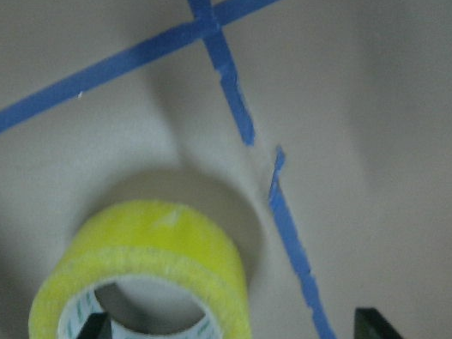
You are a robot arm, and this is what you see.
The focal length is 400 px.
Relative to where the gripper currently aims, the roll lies 0.032 m left and 0.024 m up.
